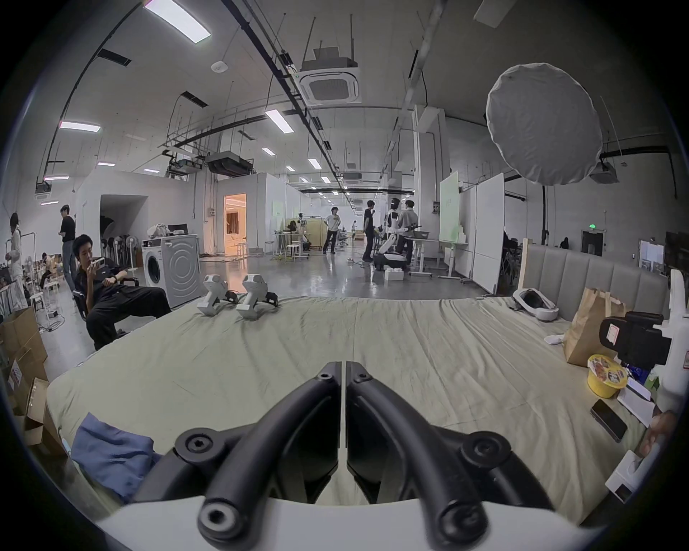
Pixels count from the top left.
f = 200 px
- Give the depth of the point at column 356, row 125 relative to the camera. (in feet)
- 18.9 ft
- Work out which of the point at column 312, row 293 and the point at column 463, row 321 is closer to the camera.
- the point at column 463, row 321
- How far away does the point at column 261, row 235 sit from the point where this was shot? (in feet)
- 21.9 ft
